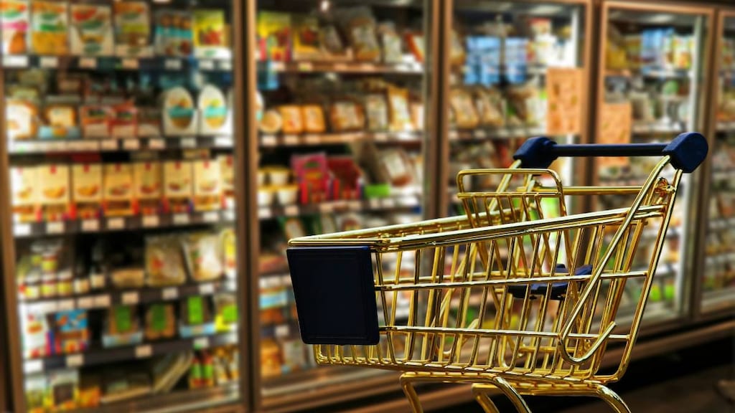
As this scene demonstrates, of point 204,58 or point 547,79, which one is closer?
point 204,58

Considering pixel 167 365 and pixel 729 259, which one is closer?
pixel 167 365

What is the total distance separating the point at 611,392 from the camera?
3.34 ft

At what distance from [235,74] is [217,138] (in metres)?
0.30

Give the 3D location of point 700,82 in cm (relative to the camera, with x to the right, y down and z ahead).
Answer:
(192, -71, 409)

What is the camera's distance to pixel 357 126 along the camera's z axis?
10.7 ft

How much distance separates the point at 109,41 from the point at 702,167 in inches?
127

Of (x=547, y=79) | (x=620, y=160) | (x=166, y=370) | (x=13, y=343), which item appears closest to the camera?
(x=13, y=343)

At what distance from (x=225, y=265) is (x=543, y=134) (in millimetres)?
1709

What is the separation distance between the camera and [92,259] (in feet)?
9.18

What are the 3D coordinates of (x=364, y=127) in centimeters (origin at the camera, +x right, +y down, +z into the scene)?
(-1, -36, 330)

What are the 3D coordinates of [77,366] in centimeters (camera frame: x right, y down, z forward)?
(-114, 63, 280)

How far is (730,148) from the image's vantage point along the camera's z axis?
4.57 meters

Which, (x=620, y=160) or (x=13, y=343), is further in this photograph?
(x=620, y=160)

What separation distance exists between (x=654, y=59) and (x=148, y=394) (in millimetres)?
3209

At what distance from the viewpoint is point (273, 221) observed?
3.26m

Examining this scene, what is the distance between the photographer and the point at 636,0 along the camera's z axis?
3643mm

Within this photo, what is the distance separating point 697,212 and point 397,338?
1.97 m

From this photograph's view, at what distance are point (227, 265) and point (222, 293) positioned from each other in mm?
130

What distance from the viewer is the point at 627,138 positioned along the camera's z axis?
3.86 metres

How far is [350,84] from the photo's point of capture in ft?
11.0

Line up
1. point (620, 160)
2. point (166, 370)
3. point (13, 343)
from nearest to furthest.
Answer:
point (13, 343) < point (166, 370) < point (620, 160)

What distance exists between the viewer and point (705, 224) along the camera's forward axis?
4160mm
